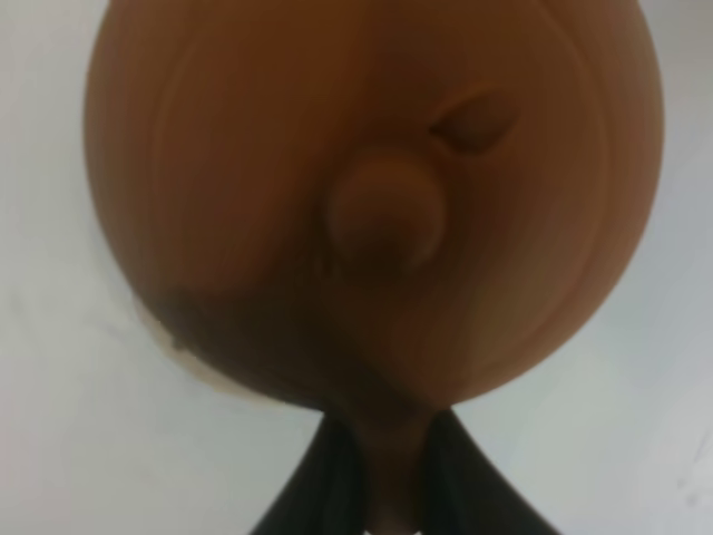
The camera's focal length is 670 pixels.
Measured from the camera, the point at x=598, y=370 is 0.275 meters away.
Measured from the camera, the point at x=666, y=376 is 0.280 meters away.
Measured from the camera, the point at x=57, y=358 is 0.243 meters away.
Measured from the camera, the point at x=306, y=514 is 0.085 meters away.
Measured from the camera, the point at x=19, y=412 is 0.248 meters away.
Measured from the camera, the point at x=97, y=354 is 0.244 meters away.
